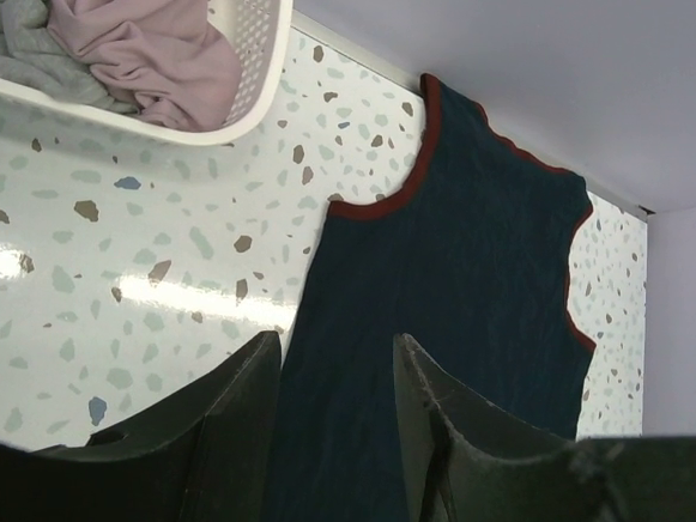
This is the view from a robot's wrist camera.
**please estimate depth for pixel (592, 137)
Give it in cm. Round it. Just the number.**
67

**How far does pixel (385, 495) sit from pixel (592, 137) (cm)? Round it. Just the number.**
56

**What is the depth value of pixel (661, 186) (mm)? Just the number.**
783

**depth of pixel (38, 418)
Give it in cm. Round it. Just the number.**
35

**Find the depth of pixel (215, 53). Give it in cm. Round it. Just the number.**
38

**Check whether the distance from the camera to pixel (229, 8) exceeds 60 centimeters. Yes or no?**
No.

